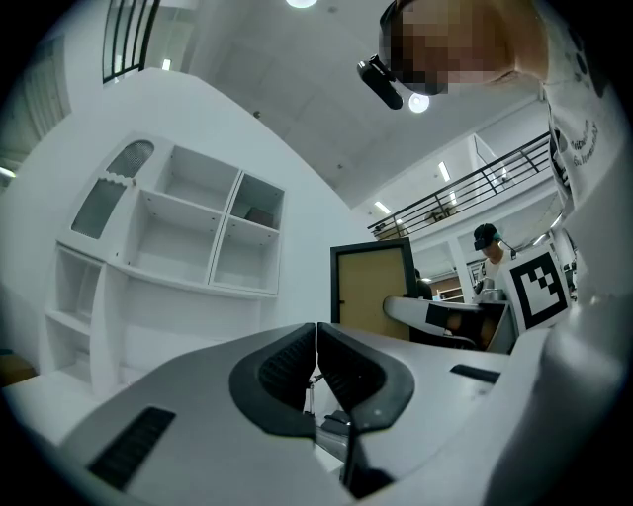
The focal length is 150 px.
Which one's further back, the spot at (326, 185) or the spot at (300, 267)? -> the spot at (326, 185)
Point to a shelf, then give the depth in meters. -> (195, 234), 0.73 meters
